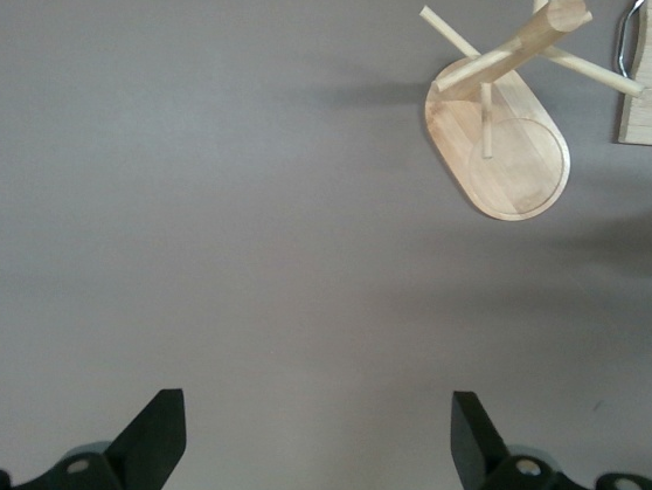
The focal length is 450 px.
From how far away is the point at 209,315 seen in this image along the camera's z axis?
62.8cm

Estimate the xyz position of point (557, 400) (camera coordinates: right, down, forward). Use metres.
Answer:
(0.324, 0.217, 0.615)

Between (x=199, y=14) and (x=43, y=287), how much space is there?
421 millimetres

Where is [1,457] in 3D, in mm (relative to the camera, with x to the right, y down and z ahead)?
(-477, 313, 684)

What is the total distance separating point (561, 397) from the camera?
61.4 centimetres

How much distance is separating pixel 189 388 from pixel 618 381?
23.62 inches

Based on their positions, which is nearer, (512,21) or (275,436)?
(512,21)

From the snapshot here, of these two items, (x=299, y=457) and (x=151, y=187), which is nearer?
(x=151, y=187)

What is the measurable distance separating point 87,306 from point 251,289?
233 mm

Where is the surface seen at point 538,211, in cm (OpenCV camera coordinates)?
(27.2, -4.4, 56.8)

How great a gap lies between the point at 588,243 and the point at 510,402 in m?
0.243

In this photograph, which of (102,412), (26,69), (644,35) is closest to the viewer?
(644,35)

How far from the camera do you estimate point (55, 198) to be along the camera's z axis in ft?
2.023

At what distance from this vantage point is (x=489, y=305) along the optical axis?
1.971ft

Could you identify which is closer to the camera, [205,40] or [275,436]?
[205,40]

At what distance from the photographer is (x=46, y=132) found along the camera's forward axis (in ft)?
1.981

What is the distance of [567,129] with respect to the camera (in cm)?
56.0

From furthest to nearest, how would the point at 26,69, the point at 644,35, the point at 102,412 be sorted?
the point at 102,412, the point at 26,69, the point at 644,35

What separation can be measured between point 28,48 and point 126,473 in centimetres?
65.2

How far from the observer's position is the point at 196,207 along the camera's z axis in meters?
0.606

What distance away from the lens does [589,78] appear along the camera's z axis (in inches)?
21.58

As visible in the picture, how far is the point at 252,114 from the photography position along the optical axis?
1.912ft

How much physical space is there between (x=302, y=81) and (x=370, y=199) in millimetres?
173
